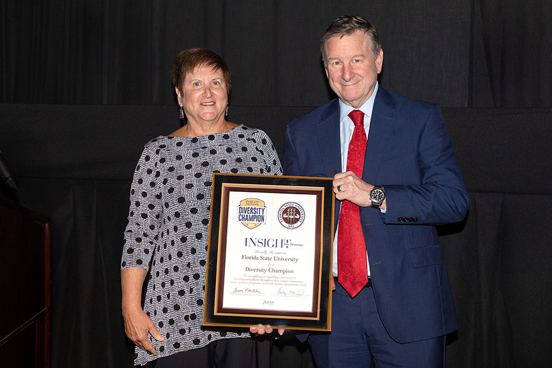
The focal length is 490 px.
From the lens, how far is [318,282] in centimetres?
153

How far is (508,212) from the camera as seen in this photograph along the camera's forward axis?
7.78 feet

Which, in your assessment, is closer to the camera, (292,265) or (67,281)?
(292,265)

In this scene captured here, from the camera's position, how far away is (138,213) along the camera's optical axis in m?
1.81

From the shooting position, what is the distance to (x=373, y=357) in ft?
5.62

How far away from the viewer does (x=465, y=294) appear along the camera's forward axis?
246cm

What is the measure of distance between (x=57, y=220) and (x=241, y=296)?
160 cm

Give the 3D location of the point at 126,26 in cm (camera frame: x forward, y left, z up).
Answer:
(290, 88, 93)

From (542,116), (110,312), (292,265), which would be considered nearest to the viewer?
(292,265)

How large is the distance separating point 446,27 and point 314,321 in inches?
73.1

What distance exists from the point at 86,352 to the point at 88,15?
77.0 inches

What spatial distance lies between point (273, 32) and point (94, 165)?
48.4 inches

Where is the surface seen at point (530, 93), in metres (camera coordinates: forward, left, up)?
(2.56, -1.32, 0.47)

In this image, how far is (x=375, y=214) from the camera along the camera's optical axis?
1.63m

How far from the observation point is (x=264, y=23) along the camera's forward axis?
278cm

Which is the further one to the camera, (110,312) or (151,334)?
(110,312)

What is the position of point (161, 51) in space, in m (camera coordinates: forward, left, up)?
(2.87, 0.67, 0.77)

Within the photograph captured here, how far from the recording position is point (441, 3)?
8.63ft

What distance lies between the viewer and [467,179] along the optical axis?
236 cm

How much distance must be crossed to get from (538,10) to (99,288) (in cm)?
277

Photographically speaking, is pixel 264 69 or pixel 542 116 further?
pixel 264 69

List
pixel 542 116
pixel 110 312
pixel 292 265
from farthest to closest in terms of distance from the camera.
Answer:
1. pixel 110 312
2. pixel 542 116
3. pixel 292 265

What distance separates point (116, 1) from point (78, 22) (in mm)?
275
